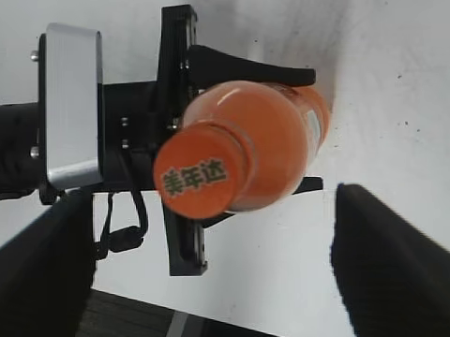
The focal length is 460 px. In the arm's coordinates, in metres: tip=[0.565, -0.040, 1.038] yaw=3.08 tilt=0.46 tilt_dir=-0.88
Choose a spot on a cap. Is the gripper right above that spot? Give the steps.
Cap: at (202, 171)
Where the gripper would land: (245, 193)
Gap right in the picture ≈ -0.012 m
Gap up in the picture ≈ 0.008 m
Picture right, in the arm's axes = (cos(yaw), sin(yaw)) = (cos(3.08), sin(3.08)) = (-0.998, 0.062)
Picture up, in the arm's axes = (-sin(yaw), cos(yaw)) = (-0.062, -0.998)
Move = gap right * picture right + gap up * picture up = -0.012 * (-0.998, 0.062) + 0.008 * (-0.062, -0.998) = (0.011, -0.009) m
New position = tip + move = (0.565, -0.040) + (0.011, -0.009) = (0.576, -0.049) m
Distance to move = sqrt(0.011^2 + (-0.009)^2) = 0.014 m
Lined up (within 0.02 m)? 0.014 < 0.02, so yes
